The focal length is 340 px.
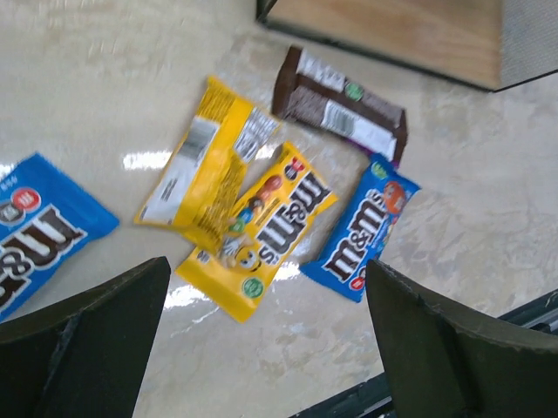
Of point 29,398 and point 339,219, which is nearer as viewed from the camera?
point 29,398

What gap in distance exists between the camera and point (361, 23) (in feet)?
0.977

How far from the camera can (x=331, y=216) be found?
30.2 cm

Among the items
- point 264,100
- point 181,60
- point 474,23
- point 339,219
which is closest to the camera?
point 181,60

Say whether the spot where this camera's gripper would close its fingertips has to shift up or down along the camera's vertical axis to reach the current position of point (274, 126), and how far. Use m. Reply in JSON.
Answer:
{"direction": "up", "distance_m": 0.089}

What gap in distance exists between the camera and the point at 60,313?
0.086 meters

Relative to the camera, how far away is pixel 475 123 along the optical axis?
0.386 m

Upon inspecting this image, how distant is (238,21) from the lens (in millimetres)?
264

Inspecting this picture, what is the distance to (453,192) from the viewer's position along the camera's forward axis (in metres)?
0.371

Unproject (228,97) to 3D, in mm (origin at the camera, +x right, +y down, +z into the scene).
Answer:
(-40, -81, 242)

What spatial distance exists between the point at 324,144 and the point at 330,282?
0.392 ft

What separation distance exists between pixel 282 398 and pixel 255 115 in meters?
0.230

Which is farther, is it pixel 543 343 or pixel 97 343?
pixel 97 343

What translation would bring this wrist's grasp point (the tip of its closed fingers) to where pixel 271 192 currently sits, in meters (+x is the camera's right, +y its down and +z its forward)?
(-0.002, -0.039, 0.111)

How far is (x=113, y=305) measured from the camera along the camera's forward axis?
0.325 feet

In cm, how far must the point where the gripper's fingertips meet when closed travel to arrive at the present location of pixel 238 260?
11.0

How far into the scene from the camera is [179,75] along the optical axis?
246mm

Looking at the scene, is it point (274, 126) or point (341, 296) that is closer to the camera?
point (274, 126)

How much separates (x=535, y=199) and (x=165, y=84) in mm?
464

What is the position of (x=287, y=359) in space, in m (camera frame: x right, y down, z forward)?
(0.002, 0.124, 0.284)

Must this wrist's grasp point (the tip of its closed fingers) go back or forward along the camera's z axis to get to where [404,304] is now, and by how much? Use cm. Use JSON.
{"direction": "back", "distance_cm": 4.6}

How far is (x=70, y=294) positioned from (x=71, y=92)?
0.130m

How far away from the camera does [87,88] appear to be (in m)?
0.221

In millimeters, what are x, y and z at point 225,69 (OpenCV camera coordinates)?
(-46, -110, 261)

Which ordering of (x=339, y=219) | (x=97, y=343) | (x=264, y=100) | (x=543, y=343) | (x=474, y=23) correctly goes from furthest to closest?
(x=474, y=23)
(x=339, y=219)
(x=264, y=100)
(x=97, y=343)
(x=543, y=343)

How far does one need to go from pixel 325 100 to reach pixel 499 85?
23.6 cm

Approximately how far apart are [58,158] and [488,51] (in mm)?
426
